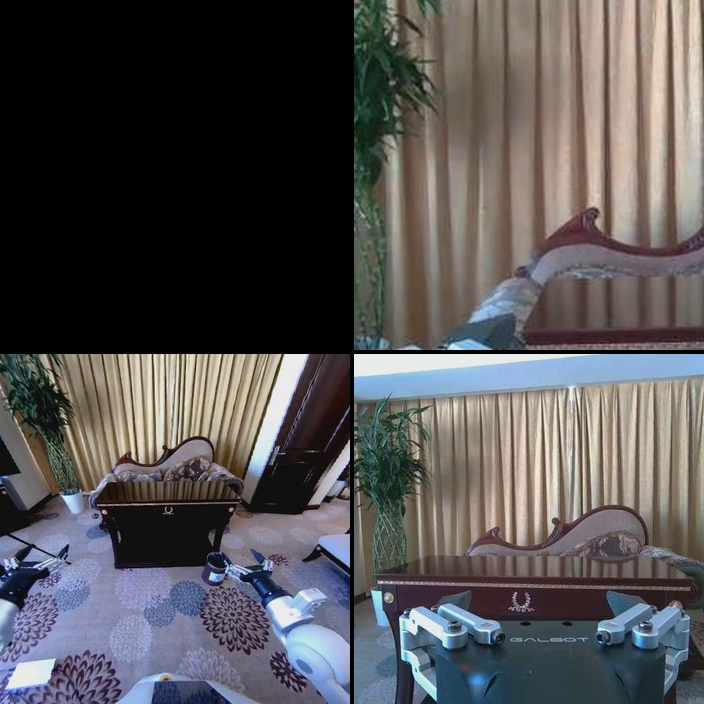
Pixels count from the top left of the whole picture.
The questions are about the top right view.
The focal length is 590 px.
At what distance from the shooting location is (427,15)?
3230 millimetres

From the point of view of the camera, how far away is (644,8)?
311.4 cm

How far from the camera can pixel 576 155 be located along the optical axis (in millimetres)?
3167

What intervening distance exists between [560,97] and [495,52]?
0.41 meters

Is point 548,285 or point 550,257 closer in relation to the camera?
point 548,285

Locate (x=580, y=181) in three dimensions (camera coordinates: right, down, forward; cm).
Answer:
(27.7, 3.3, 316.8)

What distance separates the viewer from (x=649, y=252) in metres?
2.57

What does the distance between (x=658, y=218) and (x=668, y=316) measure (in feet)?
6.84

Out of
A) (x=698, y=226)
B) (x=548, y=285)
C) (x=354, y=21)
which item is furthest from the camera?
(x=698, y=226)

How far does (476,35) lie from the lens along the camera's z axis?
3.21m

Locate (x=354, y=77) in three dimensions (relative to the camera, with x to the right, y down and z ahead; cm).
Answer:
(-68.0, -38.7, 249.9)

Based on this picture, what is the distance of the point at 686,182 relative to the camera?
121.06 inches

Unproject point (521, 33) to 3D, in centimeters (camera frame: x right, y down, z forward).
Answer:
(-3.2, -74.4, 318.5)

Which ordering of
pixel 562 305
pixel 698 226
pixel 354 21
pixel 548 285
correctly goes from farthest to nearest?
1. pixel 698 226
2. pixel 354 21
3. pixel 548 285
4. pixel 562 305

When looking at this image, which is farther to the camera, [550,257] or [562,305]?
[550,257]

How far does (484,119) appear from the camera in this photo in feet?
10.55

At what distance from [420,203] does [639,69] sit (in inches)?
53.65

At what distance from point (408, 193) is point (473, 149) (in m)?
0.41

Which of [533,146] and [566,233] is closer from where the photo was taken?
[566,233]

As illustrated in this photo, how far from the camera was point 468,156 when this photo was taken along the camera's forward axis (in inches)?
127.21

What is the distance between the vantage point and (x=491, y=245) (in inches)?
127.66

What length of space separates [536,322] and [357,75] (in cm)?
170.9

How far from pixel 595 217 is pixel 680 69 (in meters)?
1.01
